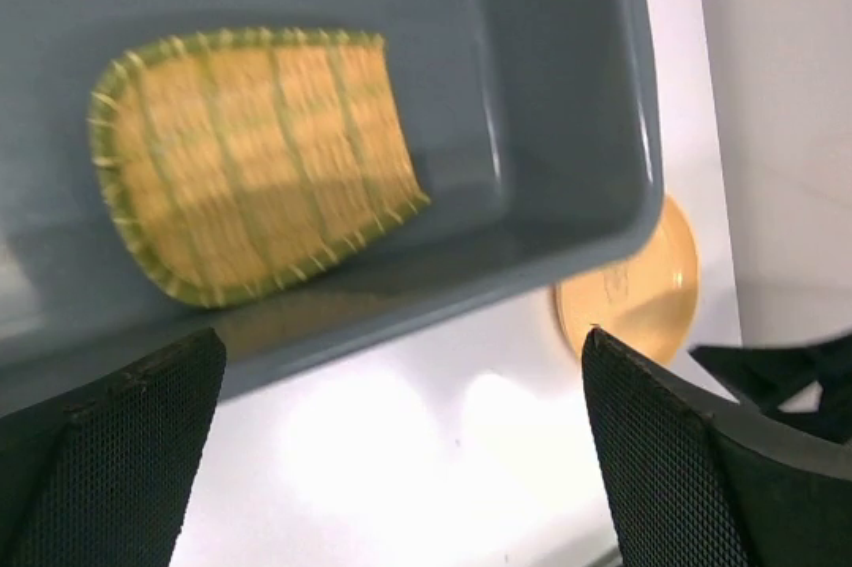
Input: If the goal is alignment with the dark grey plastic bin seen at (x=550, y=71), is the correct sideways move for the gripper right or left?
a: right
b: left
Output: a: right
Input: If the robot picked up the dark grey plastic bin seen at (x=550, y=71), would it need to carry it left or right to reach the yellow slatted tray seen at (x=252, y=158)?
a: left
b: right
Output: a: left
Input: Is the gripper's fingertip position past the yellow slatted tray seen at (x=252, y=158) after moving 10cm forward?
a: Yes
b: No
Output: b: No
Input: The yellow slatted tray seen at (x=252, y=158) won't move. To reach it, does the dark grey plastic bin seen at (x=550, y=71) go up or down in the image?
a: down
b: up
Output: a: down
Input: Would going 25cm forward leave the gripper's fingertips short of the dark grey plastic bin seen at (x=550, y=71)?
a: Yes
b: No
Output: a: Yes
